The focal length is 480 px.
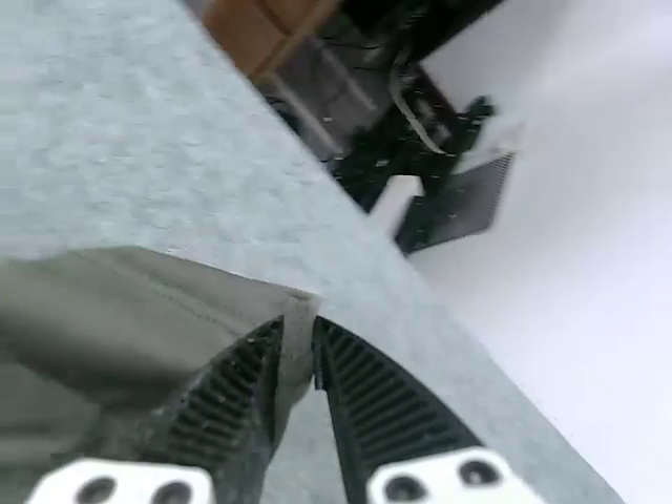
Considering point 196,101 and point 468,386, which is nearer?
point 196,101

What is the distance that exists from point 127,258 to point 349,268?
6.00 inches

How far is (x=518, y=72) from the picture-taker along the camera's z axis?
1.026m

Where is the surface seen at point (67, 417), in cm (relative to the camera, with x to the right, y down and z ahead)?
(-11.3, 7.4, 20.6)

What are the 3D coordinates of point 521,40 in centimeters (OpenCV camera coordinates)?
(42.7, -45.7, 106.8)

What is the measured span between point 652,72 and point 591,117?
0.338ft

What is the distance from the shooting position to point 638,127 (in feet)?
2.317

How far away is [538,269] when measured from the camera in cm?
71.4

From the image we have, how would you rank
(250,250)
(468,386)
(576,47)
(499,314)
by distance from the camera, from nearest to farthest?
(250,250) → (468,386) → (499,314) → (576,47)

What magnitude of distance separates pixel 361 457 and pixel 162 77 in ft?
0.878

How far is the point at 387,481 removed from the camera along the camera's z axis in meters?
0.075

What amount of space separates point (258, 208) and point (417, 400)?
0.226 metres

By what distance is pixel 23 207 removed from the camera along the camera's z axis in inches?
9.16

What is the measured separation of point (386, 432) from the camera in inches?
3.48

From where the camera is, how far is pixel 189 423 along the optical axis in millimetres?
88

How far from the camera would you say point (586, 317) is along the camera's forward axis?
24.10 inches

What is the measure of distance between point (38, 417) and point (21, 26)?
0.196 m

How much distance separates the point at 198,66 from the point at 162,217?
104 millimetres

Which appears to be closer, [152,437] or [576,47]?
[152,437]

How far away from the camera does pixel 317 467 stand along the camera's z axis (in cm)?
29.5

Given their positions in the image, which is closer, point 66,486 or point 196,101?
point 66,486

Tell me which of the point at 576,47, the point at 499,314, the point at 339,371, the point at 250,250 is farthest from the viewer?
the point at 576,47

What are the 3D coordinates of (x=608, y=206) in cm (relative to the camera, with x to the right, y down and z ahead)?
(39.4, -5.5, 67.7)
